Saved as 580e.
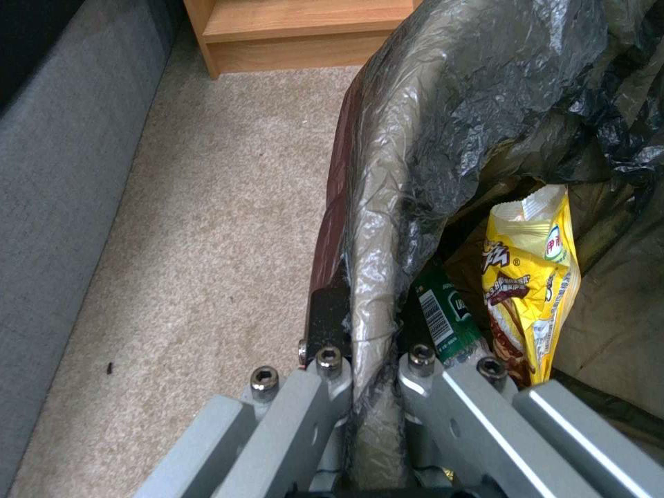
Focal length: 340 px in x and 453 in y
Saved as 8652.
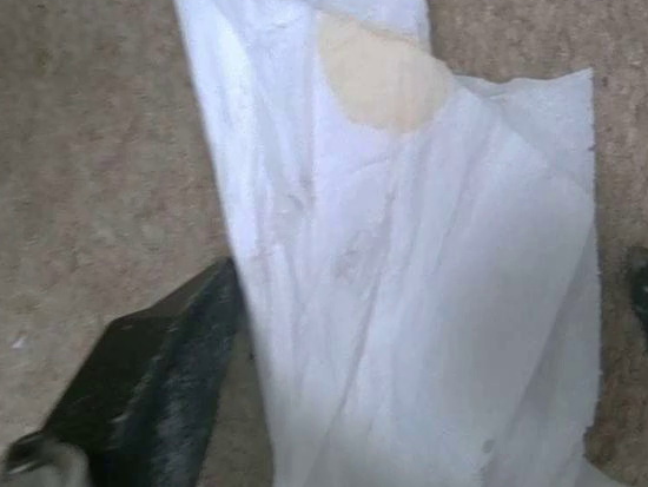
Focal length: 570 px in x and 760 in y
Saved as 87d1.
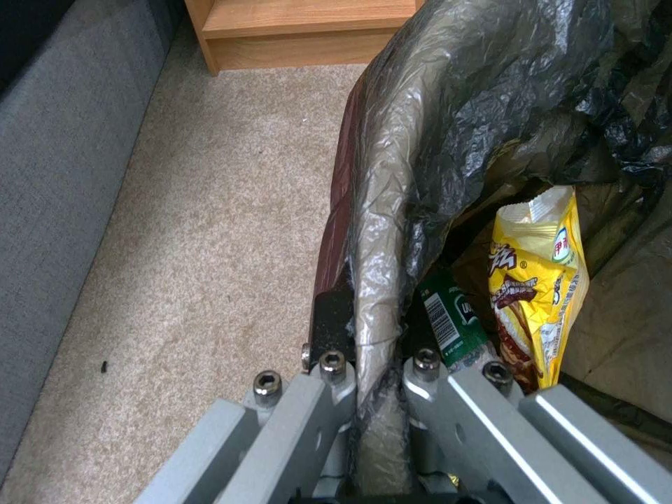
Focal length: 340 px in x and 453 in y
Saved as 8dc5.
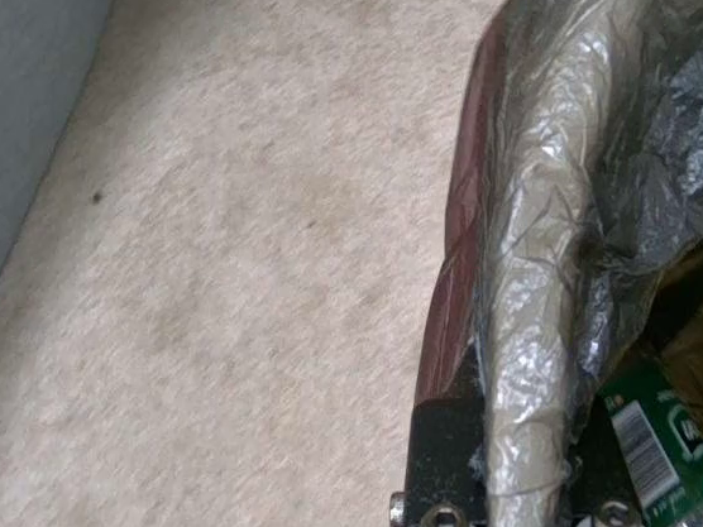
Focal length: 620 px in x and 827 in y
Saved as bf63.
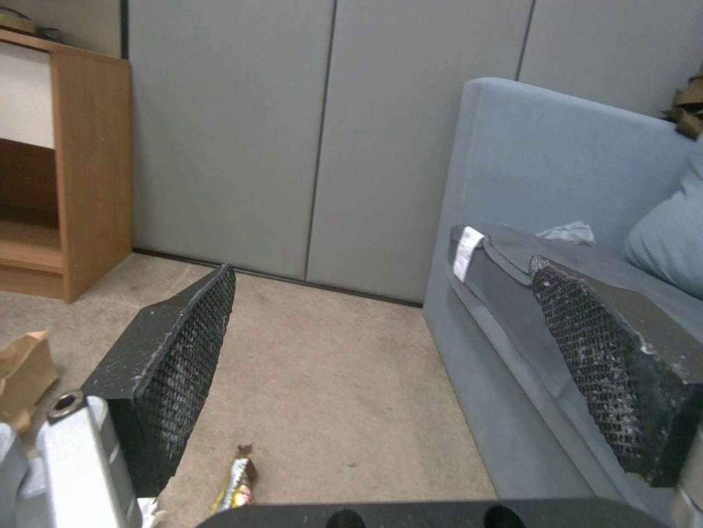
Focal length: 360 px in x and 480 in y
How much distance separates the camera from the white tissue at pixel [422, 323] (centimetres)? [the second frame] 12.4 centimeters
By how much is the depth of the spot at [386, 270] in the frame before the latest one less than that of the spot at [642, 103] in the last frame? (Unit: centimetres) 45.6 centimeters
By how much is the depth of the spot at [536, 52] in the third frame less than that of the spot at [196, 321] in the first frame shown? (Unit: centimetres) 30.7 centimeters
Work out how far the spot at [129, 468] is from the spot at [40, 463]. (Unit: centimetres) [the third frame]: 11.0 centimeters
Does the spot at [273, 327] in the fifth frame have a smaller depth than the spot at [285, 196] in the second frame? No
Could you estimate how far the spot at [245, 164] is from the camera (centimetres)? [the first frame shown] 55.7 centimeters
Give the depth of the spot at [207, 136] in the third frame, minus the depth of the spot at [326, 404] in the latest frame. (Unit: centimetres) -14.1 centimeters
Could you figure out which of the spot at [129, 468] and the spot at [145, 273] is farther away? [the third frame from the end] The spot at [145, 273]
